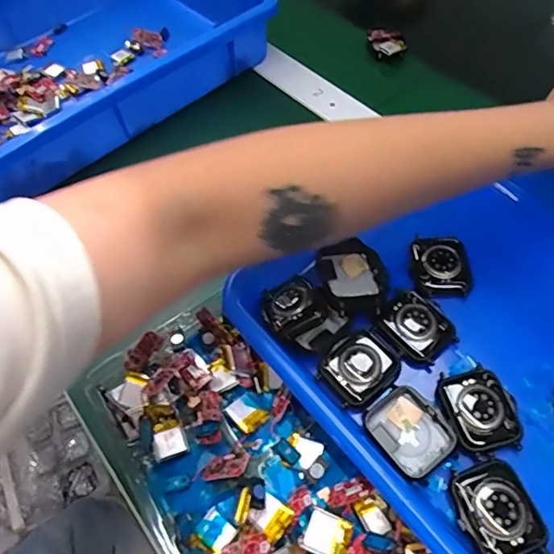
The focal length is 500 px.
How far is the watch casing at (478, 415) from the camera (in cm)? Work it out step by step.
Edge pixels: (466, 371), (490, 451)
Real size ≈ 4.6 cm
Apparent size = √((490 − 466)² + (451 − 371)²) = 84 px
Distance from the camera = focal length × real size / apparent size = 500 × 4.6 / 84 = 27.4 cm
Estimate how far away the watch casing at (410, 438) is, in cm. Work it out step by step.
Edge pixels: (380, 398), (438, 465)
Real size ≈ 4.8 cm
Apparent size = √((438 − 380)² + (465 − 398)²) = 89 px
Distance from the camera = focal length × real size / apparent size = 500 × 4.8 / 89 = 27.0 cm
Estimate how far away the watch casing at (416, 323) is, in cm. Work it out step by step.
Edge pixels: (388, 300), (441, 354)
Real size ≈ 4.6 cm
Apparent size = √((441 − 388)² + (354 − 300)²) = 76 px
Distance from the camera = focal length × real size / apparent size = 500 × 4.6 / 76 = 30.3 cm
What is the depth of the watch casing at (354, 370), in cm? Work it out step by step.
Edge pixels: (384, 344), (334, 394)
Real size ≈ 4.1 cm
Apparent size = √((384 − 334)² + (394 − 344)²) = 71 px
Distance from the camera = focal length × real size / apparent size = 500 × 4.1 / 71 = 28.9 cm
